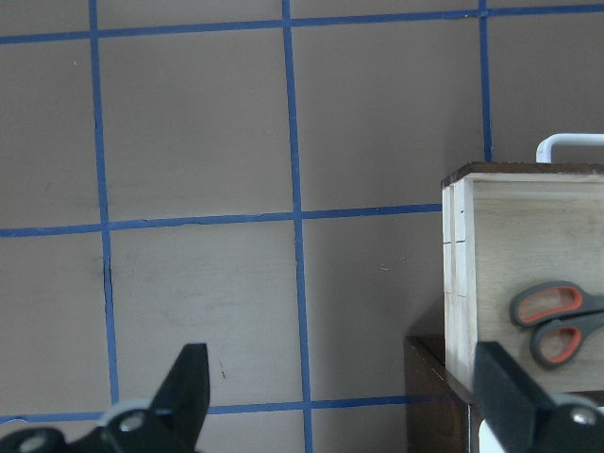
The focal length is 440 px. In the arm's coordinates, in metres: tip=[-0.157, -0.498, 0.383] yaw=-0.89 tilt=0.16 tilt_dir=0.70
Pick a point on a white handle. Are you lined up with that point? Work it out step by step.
White handle: pixel (559, 139)
Where the gripper would land: (316, 290)
Offset right in the picture ≈ 0.230 m
Offset up in the picture ≈ 0.154 m
Picture right, in the arm's axes = (cos(yaw), sin(yaw)) = (cos(-0.89), sin(-0.89)) = (0.629, -0.777)
Picture up, in the arm's axes = (-sin(yaw), cos(yaw)) = (0.777, 0.629)
Move = offset right × picture right + offset up × picture up = 0.230 × (0.629, -0.777) + 0.154 × (0.777, 0.629) = (0.264, -0.082) m
New position = tip + move = (-0.157, -0.498) + (0.264, -0.082) = (0.107, -0.580) m
Distance to move = √(0.264² + (-0.082)²) = 0.276 m
Lined up (within 0.02 m)? 0.276 ≥ 0.02, so no
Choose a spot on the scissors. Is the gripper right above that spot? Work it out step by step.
Scissors: pixel (562, 313)
Where the gripper would land: (316, 290)
Offset right in the picture ≈ 0.231 m
Offset up in the picture ≈ -0.012 m
Picture right, in the arm's axes = (cos(yaw), sin(yaw)) = (cos(-0.89), sin(-0.89)) = (0.629, -0.777)
Picture up, in the arm's axes = (-sin(yaw), cos(yaw)) = (0.777, 0.629)
Move = offset right × picture right + offset up × picture up = 0.231 × (0.629, -0.777) + (-0.012) × (0.777, 0.629) = (0.136, -0.187) m
New position = tip + move = (-0.157, -0.498) + (0.136, -0.187) = (-0.021, -0.685) m
Distance to move = √(0.136² + (-0.187)²) = 0.231 m
Lined up (within 0.02 m)? 0.231 ≥ 0.02, so no
